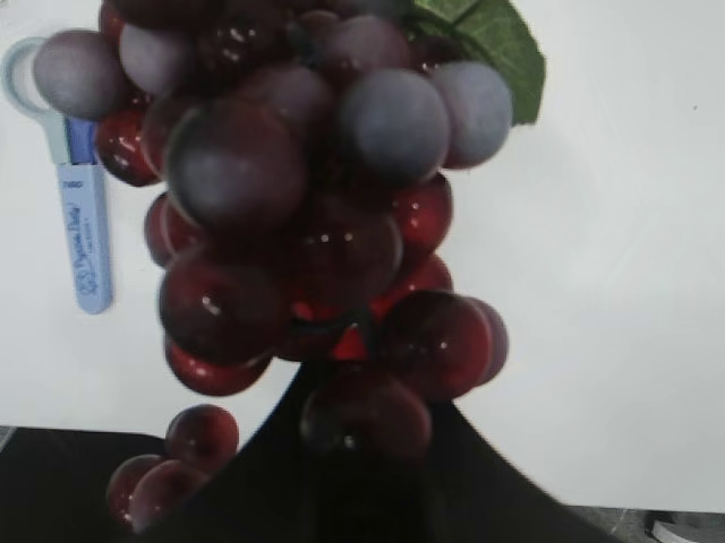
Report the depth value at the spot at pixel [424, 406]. Around 9.0 cm.
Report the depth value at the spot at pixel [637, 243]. Around 24.7 cm.
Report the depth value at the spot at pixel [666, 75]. Around 23.5 cm.
